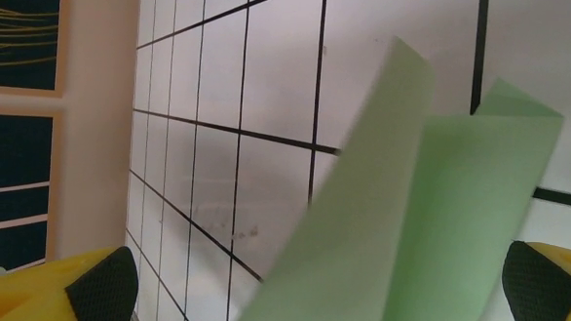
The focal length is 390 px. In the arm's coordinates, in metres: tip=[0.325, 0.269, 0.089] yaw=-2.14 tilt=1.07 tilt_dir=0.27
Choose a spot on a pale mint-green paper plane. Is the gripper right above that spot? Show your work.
Pale mint-green paper plane: at (466, 182)
Going straight down, the gripper lands at: (491, 237)
Gap right in the picture ≈ -0.007 m
Gap up in the picture ≈ 0.019 m
Picture right, in the arm's axes = (cos(yaw), sin(yaw)) = (cos(-2.14), sin(-2.14)) = (-0.539, -0.842)
Picture up, in the arm's axes = (-sin(yaw), cos(yaw)) = (0.842, -0.539)
Move = gap right × picture right + gap up × picture up = -0.007 × (-0.539, -0.842) + 0.019 × (0.842, -0.539) = (0.020, -0.004) m
Goal = tip + move = (0.325, 0.269) + (0.020, -0.004) = (0.345, 0.265) m
Distance to move = √(0.020² + (-0.004)²) = 0.02040 m
Lined up (within 0.02 m)? 0.02040 ≥ 0.02, so no
